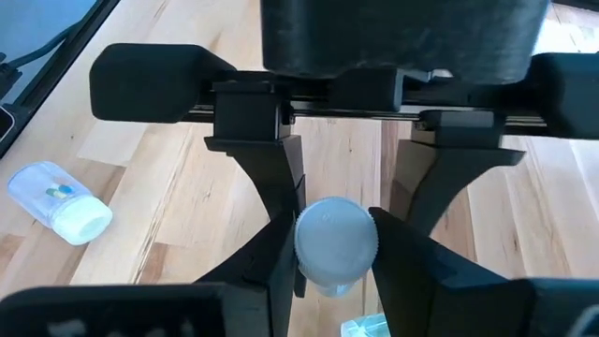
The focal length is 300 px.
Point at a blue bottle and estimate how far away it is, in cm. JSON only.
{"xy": [335, 245], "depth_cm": 8.8}
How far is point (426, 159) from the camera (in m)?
0.115
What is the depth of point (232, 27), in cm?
35.3
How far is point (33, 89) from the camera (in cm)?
27.1
